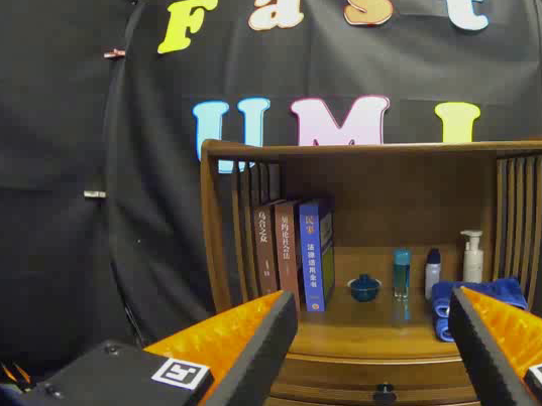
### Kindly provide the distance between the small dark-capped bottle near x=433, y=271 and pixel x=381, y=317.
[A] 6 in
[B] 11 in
A

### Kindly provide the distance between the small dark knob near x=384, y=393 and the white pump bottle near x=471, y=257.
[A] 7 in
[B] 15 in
B

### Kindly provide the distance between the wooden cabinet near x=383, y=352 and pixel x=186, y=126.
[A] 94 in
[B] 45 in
B

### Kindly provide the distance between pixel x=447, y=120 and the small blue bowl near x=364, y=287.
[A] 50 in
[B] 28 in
B

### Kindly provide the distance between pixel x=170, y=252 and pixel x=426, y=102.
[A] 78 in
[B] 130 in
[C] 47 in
C

